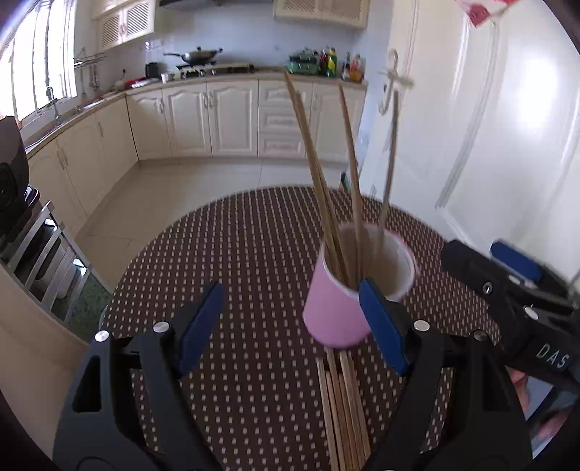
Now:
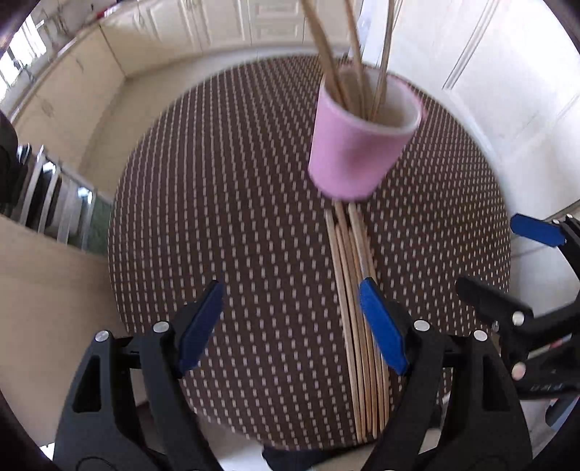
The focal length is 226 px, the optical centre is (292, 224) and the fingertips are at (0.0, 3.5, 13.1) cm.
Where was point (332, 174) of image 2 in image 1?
[325, 325]
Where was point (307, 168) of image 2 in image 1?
[302, 315]
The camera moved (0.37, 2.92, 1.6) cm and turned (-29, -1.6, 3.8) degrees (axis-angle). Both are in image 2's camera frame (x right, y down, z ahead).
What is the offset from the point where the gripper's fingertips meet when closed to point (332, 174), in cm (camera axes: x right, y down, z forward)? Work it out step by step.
Same point in image 1: (325, 325)
Lens distortion: too large to triangulate
Depth ≈ 18.7 cm
Right of the camera ≈ 3.4 cm
Down from the camera ≈ -4.3 cm
From the fingertips = (right, down, depth) - fingertips = (3.4, -4.3, 18.7) - (0.0, 3.5, 13.1) = (3.4, -7.8, 5.6) cm
If I closed now, would that point be between the fingertips? no
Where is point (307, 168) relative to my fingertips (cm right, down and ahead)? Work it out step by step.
Same point in image 1: (302, 315)
Lens distortion: too large to triangulate
Depth ≈ 21.7 cm
Right of the camera ≈ 1.5 cm
Down from the camera ≈ -5.6 cm
From the fingertips = (right, down, depth) - fingertips = (1.5, -5.6, 21.7) - (0.0, 3.5, 13.1) = (1.5, -9.1, 8.6) cm
If I closed now, would that point be between the fingertips? no
